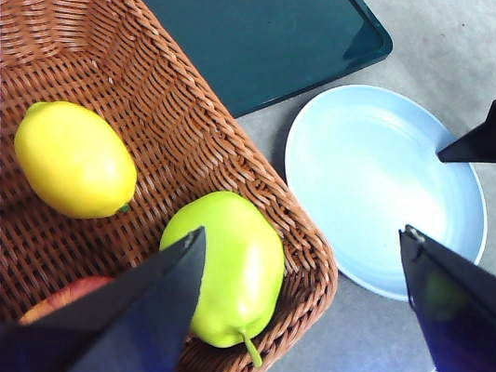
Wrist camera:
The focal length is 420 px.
* **the lemon at [75, 159] breadth:** 7.5 cm
* **the wicker basket at [178, 109] camera distance:** 29.8 cm
